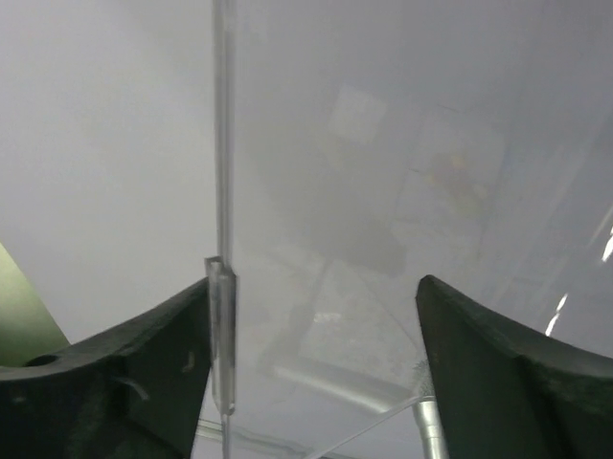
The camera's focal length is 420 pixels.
What distance separates pixel (359, 86) from the camera? -> about 25.1cm
How far does pixel (88, 428) lie from the point of view of this shot? -> about 6.7cm
Along the viewing direction, how far away is pixel (437, 183)? -> about 28.2cm
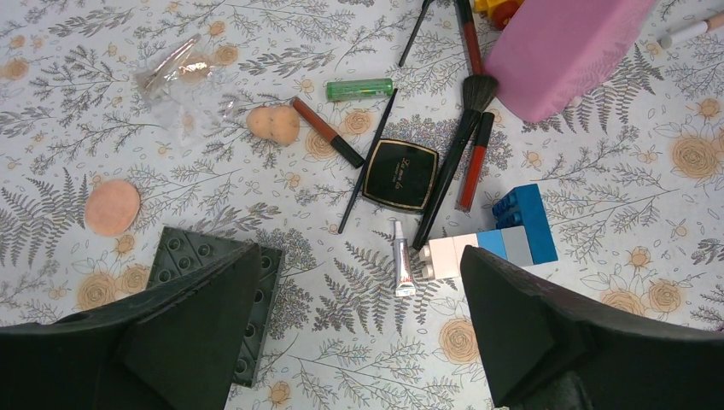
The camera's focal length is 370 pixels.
What distance separates pixel (37, 248) from the camera? -> about 38.5cm
How far does pixel (646, 195) lie from the point of view of this shot? -> about 35.0cm
Along the viewing direction, how far away is pixel (613, 332)? -> about 6.1cm
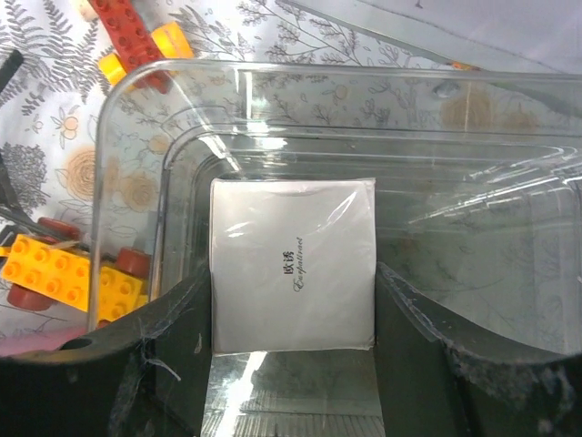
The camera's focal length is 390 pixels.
What distance separates pixel (54, 152) from the camera? -> about 29.9cm
How far does pixel (386, 312) lie from the point of view of this shot? -> about 11.2cm
Along the viewing direction, how far away is pixel (471, 315)? -> about 28.8cm
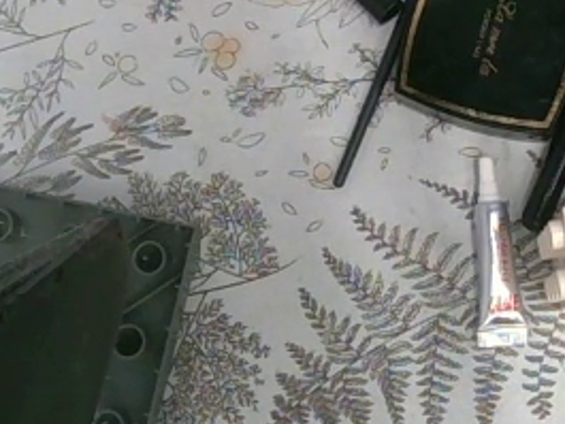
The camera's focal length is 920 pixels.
What distance separates pixel (446, 56) from the camera? -> about 34.0cm
How far does pixel (433, 150) lie from the point of view of this shot? -> about 35.6cm
Along the viewing direction, how far away is pixel (337, 131)? -> about 36.4cm
